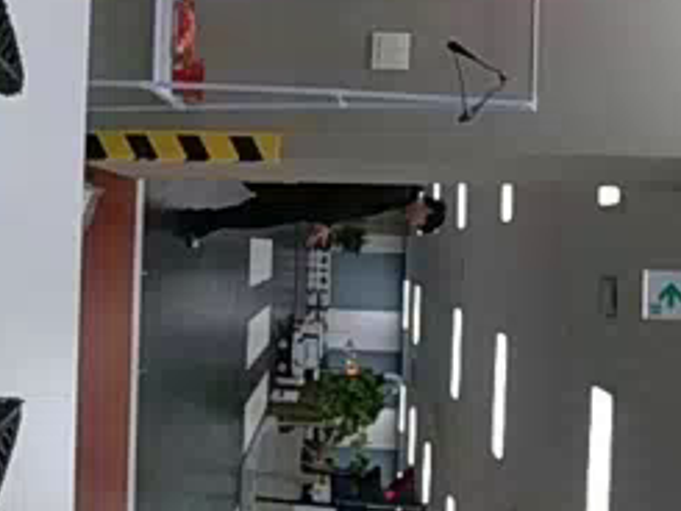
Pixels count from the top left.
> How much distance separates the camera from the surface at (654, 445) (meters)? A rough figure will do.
Roughly 3.46 m.
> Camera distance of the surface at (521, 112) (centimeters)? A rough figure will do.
Maybe 205 cm.
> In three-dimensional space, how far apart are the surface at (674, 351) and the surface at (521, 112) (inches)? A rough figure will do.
Approximately 76 in.
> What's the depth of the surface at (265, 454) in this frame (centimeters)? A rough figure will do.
787 cm or so.
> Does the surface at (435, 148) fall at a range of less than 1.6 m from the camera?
No.
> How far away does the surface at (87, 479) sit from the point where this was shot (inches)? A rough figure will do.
About 97 in from the camera.
